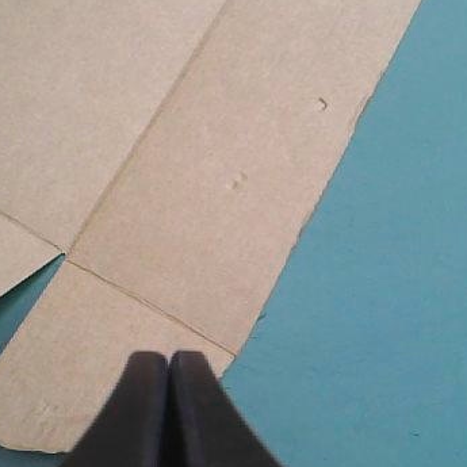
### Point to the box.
(68, 133)

